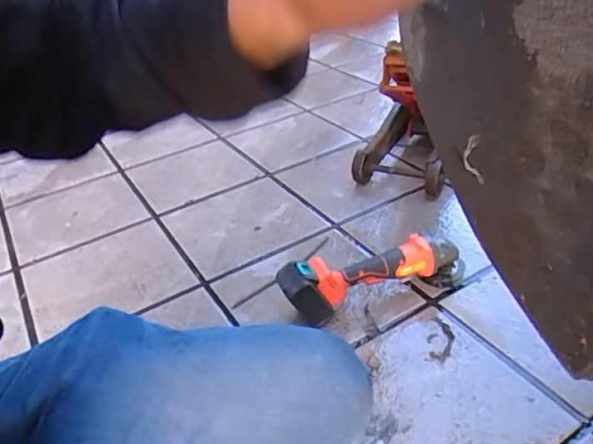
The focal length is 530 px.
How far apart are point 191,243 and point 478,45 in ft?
3.097

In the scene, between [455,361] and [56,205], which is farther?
[56,205]

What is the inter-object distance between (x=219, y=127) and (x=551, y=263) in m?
1.467

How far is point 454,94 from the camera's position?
476 mm

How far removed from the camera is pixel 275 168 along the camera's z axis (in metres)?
1.517

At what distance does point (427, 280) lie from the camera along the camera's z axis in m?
1.009

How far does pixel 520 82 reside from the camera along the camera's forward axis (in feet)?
1.150

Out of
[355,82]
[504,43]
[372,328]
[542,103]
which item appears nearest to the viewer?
[542,103]

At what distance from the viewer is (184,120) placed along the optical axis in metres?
1.705

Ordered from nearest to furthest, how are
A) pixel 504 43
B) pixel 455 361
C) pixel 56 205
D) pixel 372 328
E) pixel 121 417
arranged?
1. pixel 504 43
2. pixel 121 417
3. pixel 455 361
4. pixel 372 328
5. pixel 56 205

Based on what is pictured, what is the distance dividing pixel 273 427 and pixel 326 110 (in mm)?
1576

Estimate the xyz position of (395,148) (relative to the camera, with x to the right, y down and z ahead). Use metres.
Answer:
(0.272, -0.202, 1.438)

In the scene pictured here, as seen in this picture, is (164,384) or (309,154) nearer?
(164,384)

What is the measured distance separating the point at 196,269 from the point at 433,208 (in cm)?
56.7

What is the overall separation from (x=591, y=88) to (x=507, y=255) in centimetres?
21.0

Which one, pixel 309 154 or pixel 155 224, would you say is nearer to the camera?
pixel 155 224

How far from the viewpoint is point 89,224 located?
138.7 cm

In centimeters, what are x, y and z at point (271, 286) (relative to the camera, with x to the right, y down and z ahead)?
(-5.0, 13.2, 108.7)

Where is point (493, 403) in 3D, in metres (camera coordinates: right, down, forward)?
(0.297, 0.275, 0.784)

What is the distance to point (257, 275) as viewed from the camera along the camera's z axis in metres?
1.123

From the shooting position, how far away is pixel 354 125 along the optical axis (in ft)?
5.637

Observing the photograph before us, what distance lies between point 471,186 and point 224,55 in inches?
12.06

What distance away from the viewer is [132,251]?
1240 millimetres
